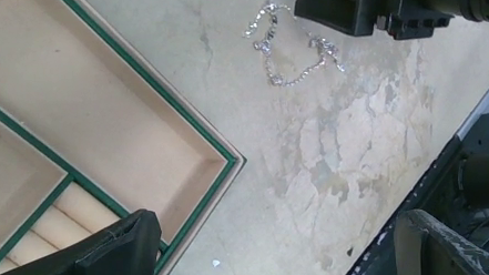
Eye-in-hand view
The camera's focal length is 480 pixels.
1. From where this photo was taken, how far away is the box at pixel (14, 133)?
21.9 centimetres from the camera.
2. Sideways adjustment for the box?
Approximately 12.8 centimetres left.
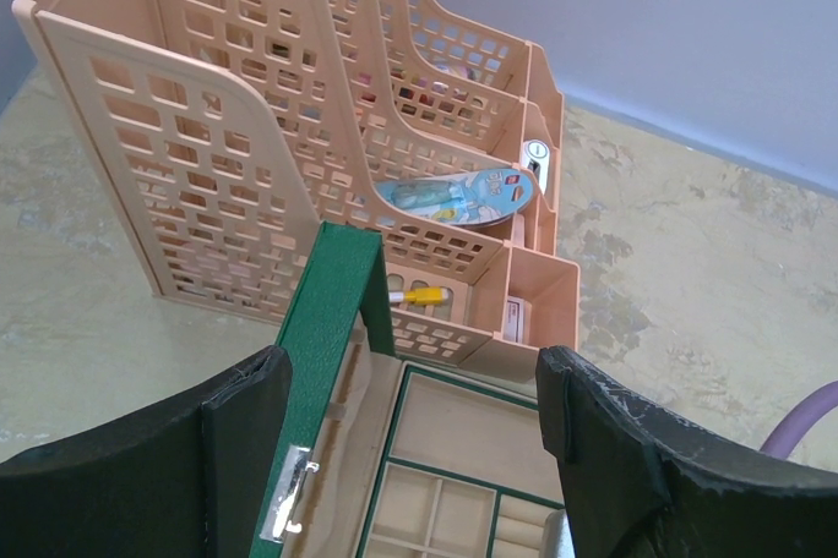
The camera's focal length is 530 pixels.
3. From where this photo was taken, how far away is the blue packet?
44.6 centimetres from the camera.
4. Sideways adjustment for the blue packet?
Approximately 2.5 centimetres right.
